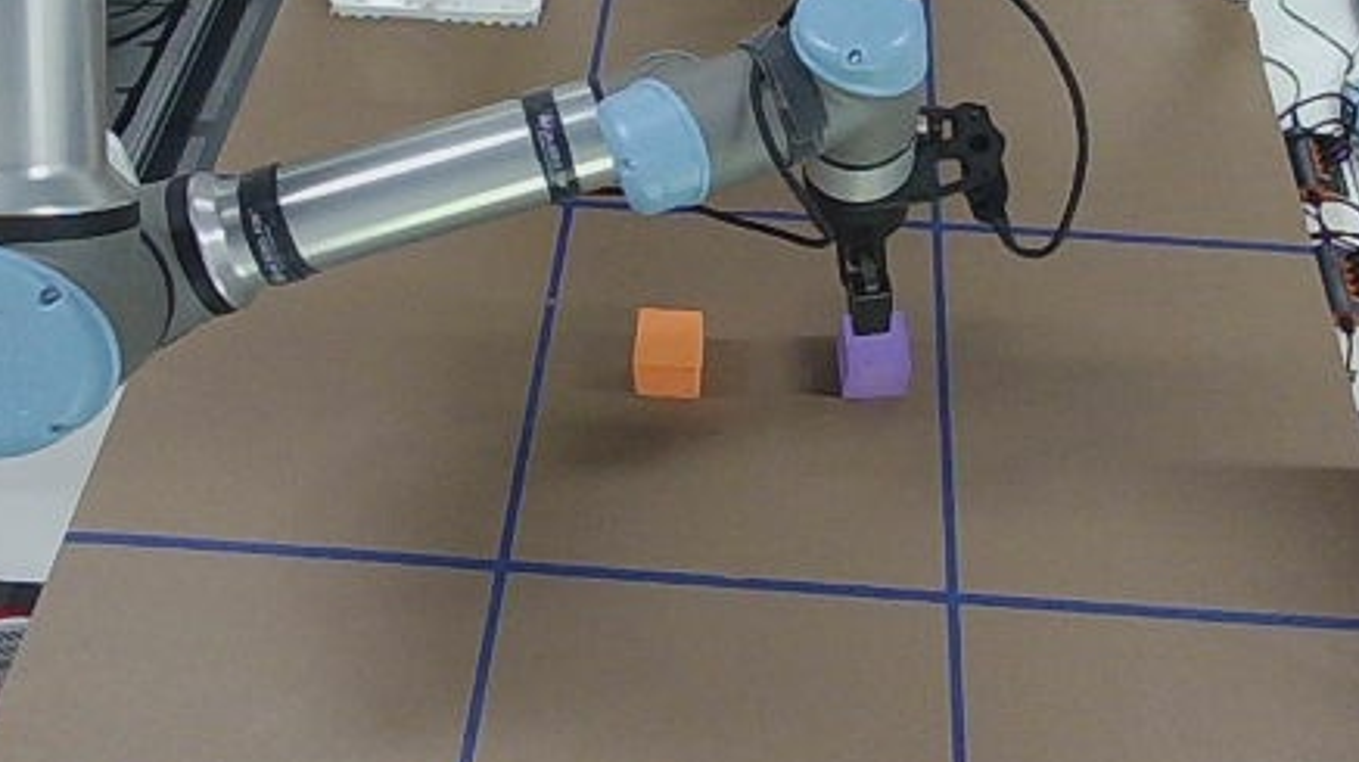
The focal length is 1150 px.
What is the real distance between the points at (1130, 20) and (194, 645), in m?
1.212
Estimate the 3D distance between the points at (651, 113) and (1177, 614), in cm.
68.6
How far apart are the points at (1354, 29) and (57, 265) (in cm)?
155.0
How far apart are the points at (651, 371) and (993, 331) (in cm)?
34.8
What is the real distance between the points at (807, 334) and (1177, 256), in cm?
40.7
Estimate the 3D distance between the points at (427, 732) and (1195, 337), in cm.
80.8
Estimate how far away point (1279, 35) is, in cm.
154.1
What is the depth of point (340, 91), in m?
1.339
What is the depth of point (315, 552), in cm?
102.4
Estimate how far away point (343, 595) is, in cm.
100.3
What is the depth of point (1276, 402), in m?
1.112
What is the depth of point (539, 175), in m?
0.759
